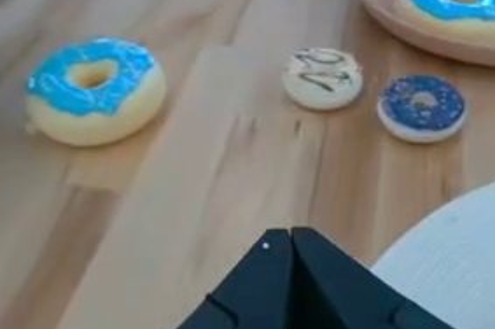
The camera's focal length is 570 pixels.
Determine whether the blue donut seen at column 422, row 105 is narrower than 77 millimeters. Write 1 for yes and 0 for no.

1

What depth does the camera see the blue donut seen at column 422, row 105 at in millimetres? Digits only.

320

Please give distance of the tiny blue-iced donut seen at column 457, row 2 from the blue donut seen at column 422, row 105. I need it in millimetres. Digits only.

91

